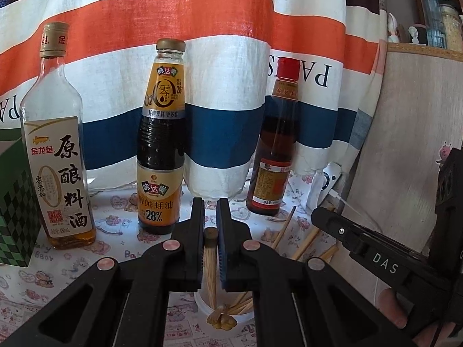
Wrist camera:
For my depth test, please say which of the cooking wine bottle seen at [57, 140] and the printed tablecloth seen at [78, 267] is the farther object.
Answer: The more distant is the printed tablecloth.
whats closer to the camera the red-capped bottle seen at [279, 147] or the oyster sauce bottle seen at [162, 140]
Answer: The oyster sauce bottle, I think.
Width across the oyster sauce bottle seen at [162, 140], please.
Answer: It measures about 5.6 centimetres.
